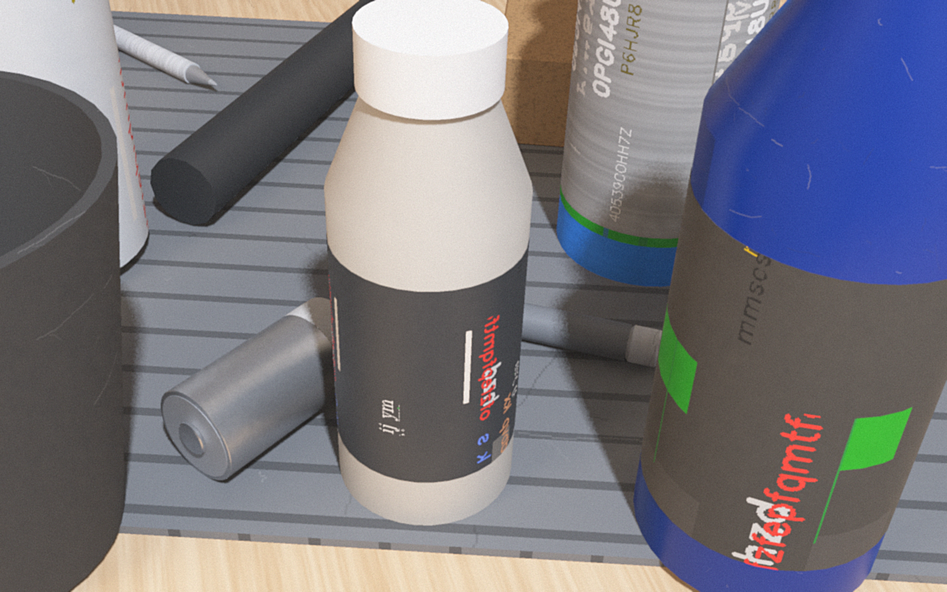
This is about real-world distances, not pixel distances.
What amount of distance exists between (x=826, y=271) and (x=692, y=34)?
0.400 feet

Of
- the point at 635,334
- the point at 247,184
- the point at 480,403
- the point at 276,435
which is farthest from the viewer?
the point at 247,184

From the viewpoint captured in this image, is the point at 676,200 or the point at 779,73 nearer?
the point at 779,73

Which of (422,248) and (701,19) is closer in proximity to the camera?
(422,248)

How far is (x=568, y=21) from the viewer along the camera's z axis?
1.382 feet

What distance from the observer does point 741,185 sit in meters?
0.196

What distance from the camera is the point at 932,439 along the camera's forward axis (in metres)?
0.295

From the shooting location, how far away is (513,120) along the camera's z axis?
1.345 ft

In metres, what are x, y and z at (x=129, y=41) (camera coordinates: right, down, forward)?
(-0.146, -0.108, 0.460)

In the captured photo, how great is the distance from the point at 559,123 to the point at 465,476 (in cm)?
18.8

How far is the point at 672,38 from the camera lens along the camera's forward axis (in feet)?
0.971

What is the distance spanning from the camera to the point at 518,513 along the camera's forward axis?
0.883 ft

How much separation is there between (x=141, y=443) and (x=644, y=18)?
175 millimetres

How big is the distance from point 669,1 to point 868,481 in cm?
13.7

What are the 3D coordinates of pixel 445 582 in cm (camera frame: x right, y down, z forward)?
(-0.7, 6.7, 25.5)

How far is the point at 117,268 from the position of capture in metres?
0.221

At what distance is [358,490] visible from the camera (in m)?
0.267

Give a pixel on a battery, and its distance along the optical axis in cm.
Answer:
(254, 392), 26.7 cm
